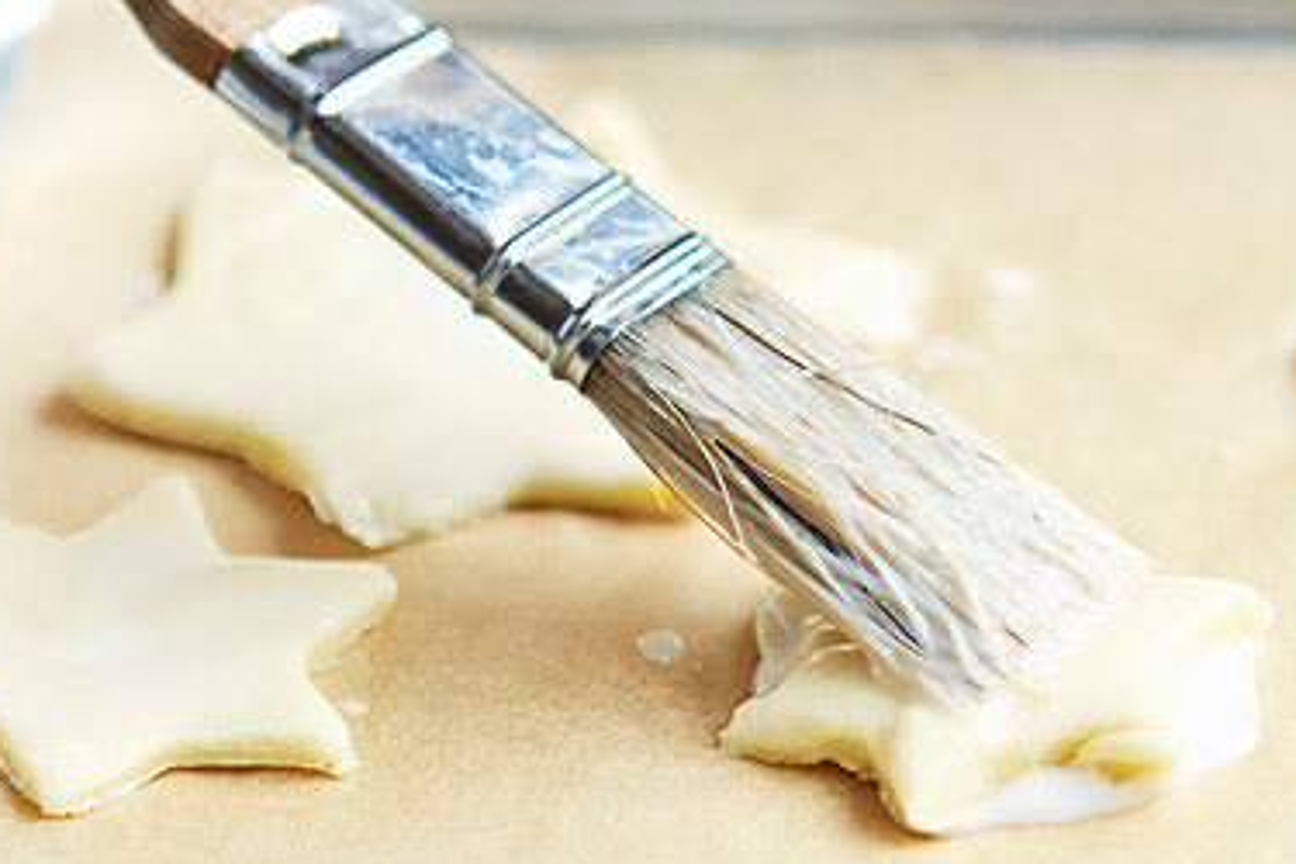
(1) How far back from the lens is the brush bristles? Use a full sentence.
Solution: Along the camera's viewing axis, the brush bristles is 48.9 cm out.
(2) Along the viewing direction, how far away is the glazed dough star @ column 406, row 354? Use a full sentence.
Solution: In camera coordinates, the glazed dough star @ column 406, row 354 has a depth of 54.8 cm.
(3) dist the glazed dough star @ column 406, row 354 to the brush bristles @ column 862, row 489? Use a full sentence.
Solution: The distance separating the glazed dough star @ column 406, row 354 and the brush bristles @ column 862, row 489 is roughly 7.9 cm.
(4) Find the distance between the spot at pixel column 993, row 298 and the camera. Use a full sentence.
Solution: Along the camera's viewing axis, the spot at pixel column 993, row 298 is 55.7 cm out.
